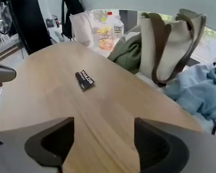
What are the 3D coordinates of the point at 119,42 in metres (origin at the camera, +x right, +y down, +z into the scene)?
(0.049, -0.187, 0.351)

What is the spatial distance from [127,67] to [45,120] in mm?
337

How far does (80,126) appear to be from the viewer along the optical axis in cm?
19.3

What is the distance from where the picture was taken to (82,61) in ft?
1.21

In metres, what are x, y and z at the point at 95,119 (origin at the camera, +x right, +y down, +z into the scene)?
(-0.028, 0.077, 0.203)

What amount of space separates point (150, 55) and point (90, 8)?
75.9 cm

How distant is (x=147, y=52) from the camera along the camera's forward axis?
27.4cm

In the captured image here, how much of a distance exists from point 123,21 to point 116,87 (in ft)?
1.66

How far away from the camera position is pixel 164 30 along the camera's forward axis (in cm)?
20.4

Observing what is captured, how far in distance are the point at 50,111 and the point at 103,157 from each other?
176 millimetres

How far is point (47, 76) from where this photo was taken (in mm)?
318

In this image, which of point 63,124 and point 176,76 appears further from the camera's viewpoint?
point 176,76

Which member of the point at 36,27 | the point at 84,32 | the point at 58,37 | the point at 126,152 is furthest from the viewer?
the point at 58,37

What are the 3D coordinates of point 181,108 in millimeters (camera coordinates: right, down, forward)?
(193, 62, 198)

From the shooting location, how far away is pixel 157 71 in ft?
0.96

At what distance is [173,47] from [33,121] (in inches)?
19.49

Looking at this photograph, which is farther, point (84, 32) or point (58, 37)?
point (58, 37)

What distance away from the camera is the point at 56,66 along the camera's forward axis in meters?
0.36

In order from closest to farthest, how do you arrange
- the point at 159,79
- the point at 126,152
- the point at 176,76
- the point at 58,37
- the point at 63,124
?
the point at 63,124, the point at 126,152, the point at 176,76, the point at 159,79, the point at 58,37

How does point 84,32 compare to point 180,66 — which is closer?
point 180,66

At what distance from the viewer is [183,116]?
18.4 centimetres

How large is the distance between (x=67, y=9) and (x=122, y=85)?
90.8cm

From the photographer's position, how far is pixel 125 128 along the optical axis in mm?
185
